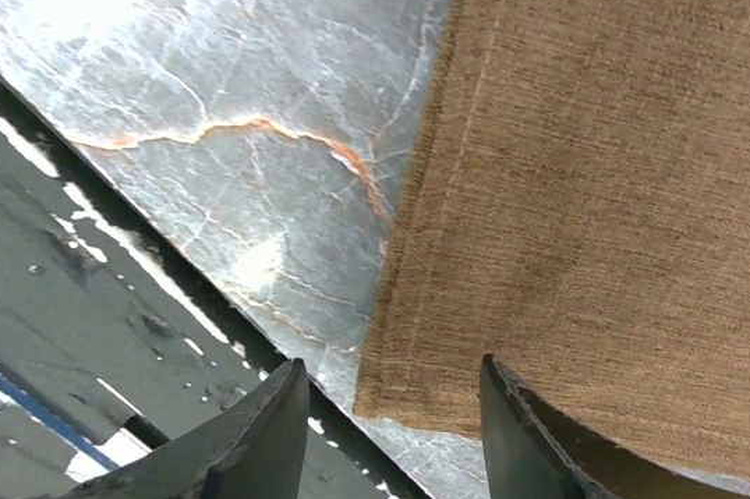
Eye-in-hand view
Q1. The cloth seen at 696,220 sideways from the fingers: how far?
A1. 73 millimetres to the right

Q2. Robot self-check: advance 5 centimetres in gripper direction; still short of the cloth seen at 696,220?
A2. no

